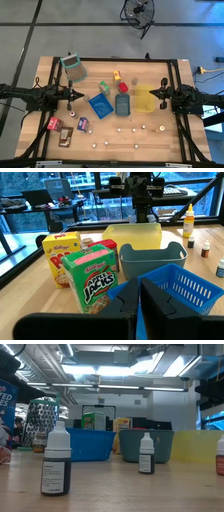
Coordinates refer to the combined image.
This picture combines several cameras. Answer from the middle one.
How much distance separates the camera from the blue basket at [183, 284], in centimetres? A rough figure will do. 28 centimetres
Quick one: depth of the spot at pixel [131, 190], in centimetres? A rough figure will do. 45 centimetres
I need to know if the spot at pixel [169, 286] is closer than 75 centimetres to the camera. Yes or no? yes
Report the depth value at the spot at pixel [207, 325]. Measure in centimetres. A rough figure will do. 3 centimetres
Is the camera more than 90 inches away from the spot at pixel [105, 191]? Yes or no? no
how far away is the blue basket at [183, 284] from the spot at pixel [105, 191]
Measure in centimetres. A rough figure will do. 102 centimetres
